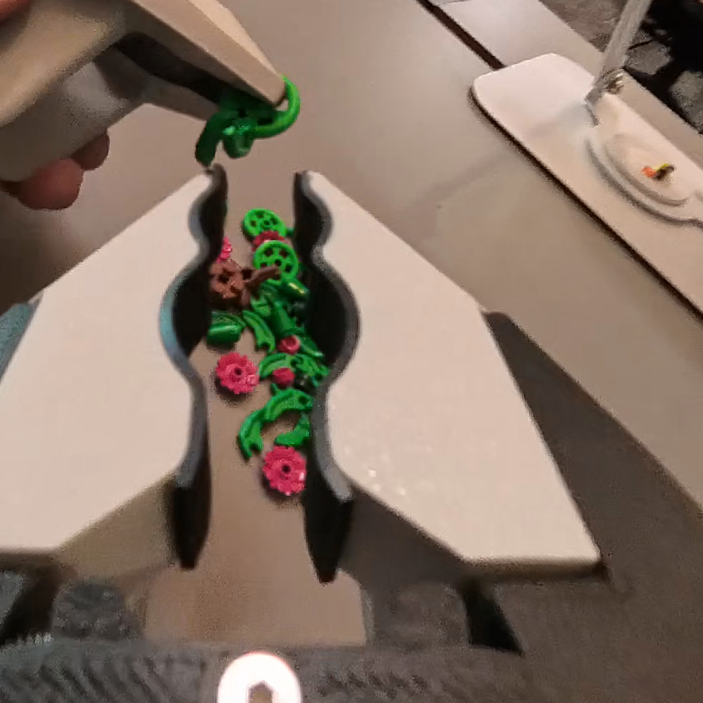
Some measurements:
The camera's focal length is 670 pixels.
[request] Compared with the spot at (536, 9), is the spot at (124, 146) closer to the camera? Reply YES or NO.
[reply] YES
[request] Any idea how far the spot at (392, 530) is from the spot at (456, 34) in inches?
[reply] roughly 18.7 inches
[request] Of the spot at (570, 640) and the spot at (371, 7), which one is farther from the camera?
[reply] the spot at (371, 7)
[request] What's farther from the viewpoint: the spot at (456, 34) or the spot at (543, 191)?
[reply] the spot at (456, 34)
[request] How far is the spot at (392, 530) from where the picture was taken in inches?
[reply] roughly 2.9 inches
[request] How far is the spot at (536, 9) located from the spot at (124, 146) in inches?
[reply] roughly 18.0 inches
